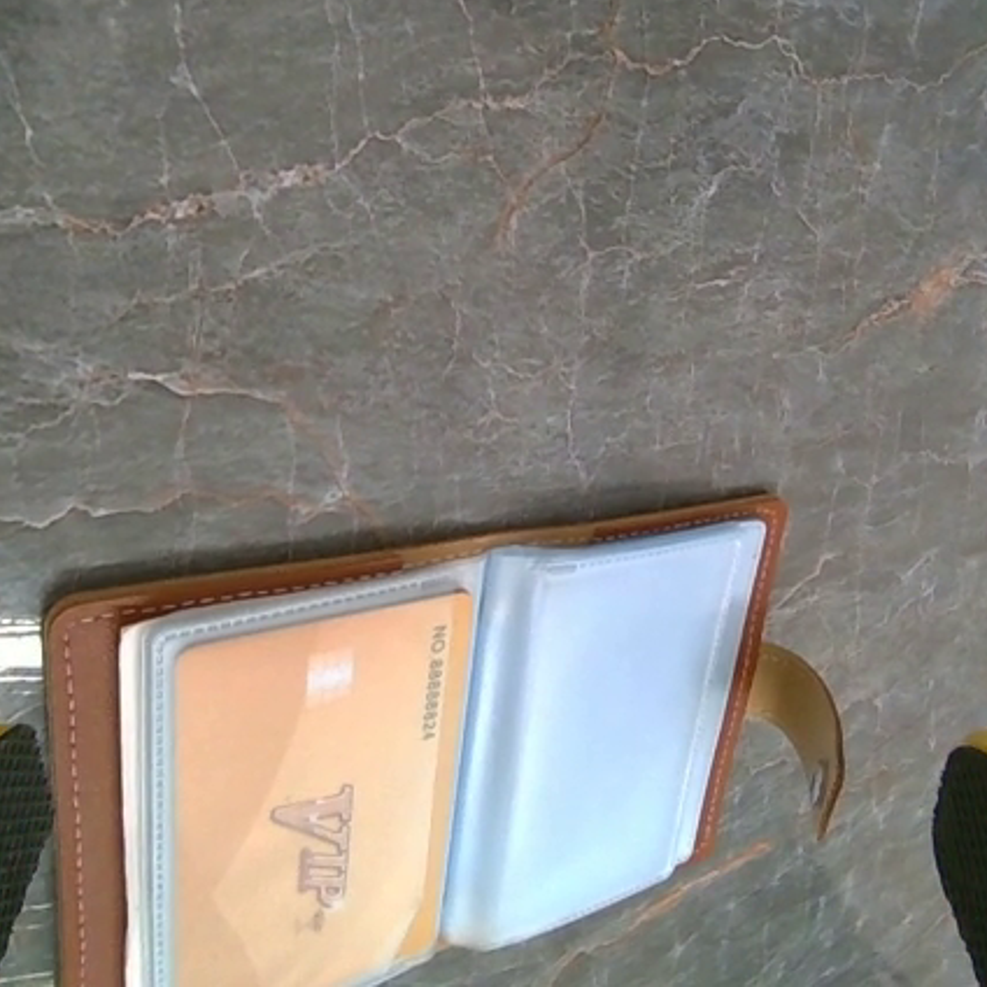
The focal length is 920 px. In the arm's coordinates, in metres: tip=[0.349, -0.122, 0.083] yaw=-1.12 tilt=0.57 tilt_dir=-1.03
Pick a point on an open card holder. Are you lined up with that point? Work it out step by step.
Open card holder: at (422, 769)
Spot straight below the gripper: (258, 503)
Error right in the image ≈ 0.022 m
Error up in the image ≈ -0.060 m
Image right, in the arm's axes = (cos(yaw), sin(yaw)) = (cos(-1.12), sin(-1.12)) = (0.436, -0.900)
Image up, in the arm's axes = (-sin(yaw), cos(yaw)) = (0.900, 0.436)
Move = error right × image right + error up × image up = 0.022 × (0.436, -0.900) + (-0.060) × (0.900, 0.436) = (-0.044, -0.046) m
Goal = tip + move = (0.349, -0.122) + (-0.044, -0.046) = (0.305, -0.168) m
Length of the move = √((-0.044)² + (-0.046)²) = 0.064 m
Lined up (within 0.02 m)? 0.064 ≥ 0.02, so no
